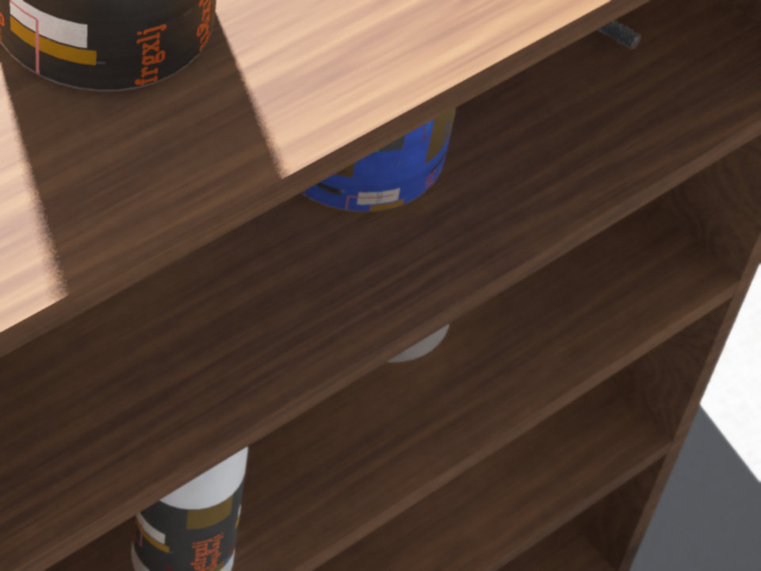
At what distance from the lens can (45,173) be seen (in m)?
0.677

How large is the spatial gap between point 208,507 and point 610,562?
19.00 inches

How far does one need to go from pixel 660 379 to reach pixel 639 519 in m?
0.120

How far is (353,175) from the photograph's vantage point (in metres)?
0.846

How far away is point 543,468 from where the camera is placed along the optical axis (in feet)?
3.788

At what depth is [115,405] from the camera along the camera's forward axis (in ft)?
2.628

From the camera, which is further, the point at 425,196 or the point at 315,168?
the point at 425,196

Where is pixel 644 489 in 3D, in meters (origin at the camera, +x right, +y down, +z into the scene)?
(0.149, 0.115, 1.221)

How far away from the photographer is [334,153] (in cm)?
69.8

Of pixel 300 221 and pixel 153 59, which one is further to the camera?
pixel 300 221

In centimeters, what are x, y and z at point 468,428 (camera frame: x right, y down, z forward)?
(4.0, 6.5, 98.9)

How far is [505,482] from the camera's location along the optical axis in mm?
1146

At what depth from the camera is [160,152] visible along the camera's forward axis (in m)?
0.687

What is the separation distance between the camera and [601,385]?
1.191 meters

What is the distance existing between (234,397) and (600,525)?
515 millimetres

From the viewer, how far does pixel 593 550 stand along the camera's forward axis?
1.297m

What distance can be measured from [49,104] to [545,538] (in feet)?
2.205

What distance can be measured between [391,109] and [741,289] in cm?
40.4

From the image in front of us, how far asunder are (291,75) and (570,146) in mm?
220

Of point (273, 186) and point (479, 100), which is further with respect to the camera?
point (479, 100)

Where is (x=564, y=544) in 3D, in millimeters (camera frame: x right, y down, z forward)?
(110, 155, 1298)
